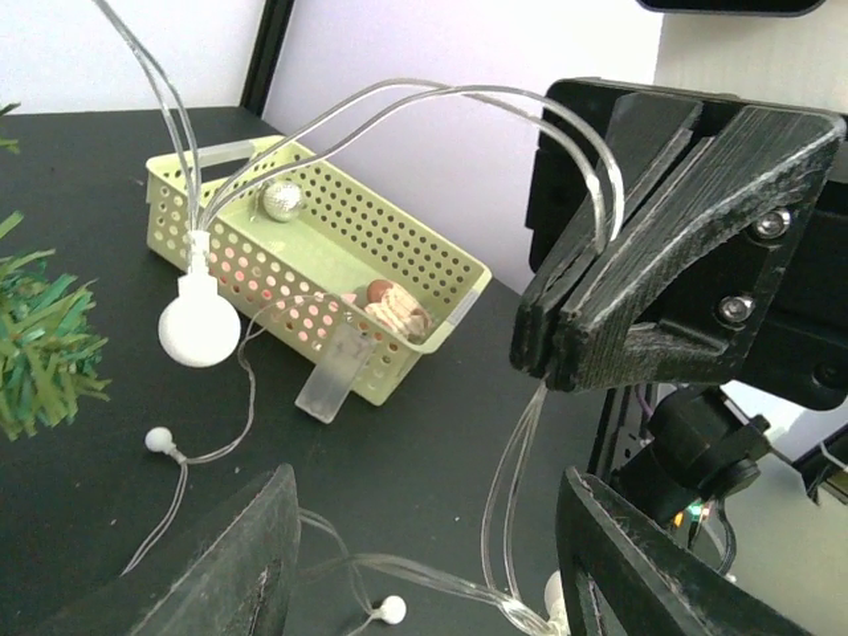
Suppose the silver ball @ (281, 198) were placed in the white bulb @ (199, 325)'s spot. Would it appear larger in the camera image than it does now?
yes
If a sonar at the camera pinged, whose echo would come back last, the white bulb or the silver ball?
the silver ball
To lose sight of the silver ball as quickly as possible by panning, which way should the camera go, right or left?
right
